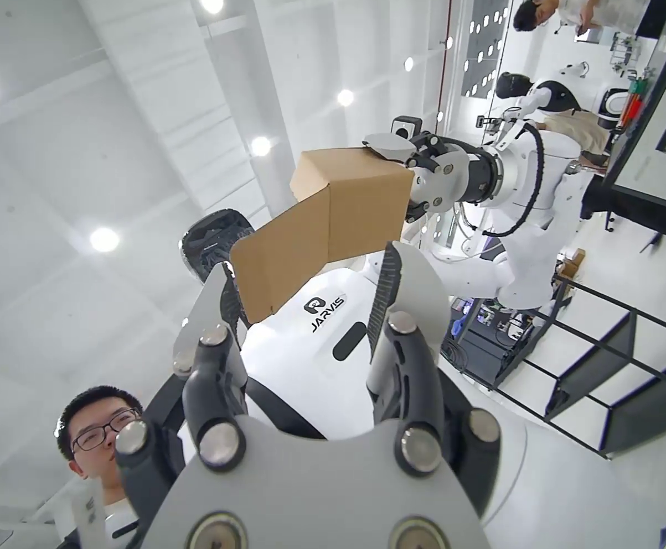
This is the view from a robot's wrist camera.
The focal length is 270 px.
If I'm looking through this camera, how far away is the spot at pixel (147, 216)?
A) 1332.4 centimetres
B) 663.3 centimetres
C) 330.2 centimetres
C) 330.2 centimetres

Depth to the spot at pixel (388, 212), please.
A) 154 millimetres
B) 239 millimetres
B) 239 millimetres

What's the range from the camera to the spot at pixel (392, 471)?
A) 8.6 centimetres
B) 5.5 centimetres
B) 5.5 centimetres

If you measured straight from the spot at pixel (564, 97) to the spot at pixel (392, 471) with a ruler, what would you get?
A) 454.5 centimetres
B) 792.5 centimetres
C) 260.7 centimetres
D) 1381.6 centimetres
C) 260.7 centimetres

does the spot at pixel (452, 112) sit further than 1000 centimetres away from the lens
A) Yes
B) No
B) No

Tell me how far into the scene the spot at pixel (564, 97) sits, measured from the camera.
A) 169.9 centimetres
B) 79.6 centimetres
A) 169.9 centimetres

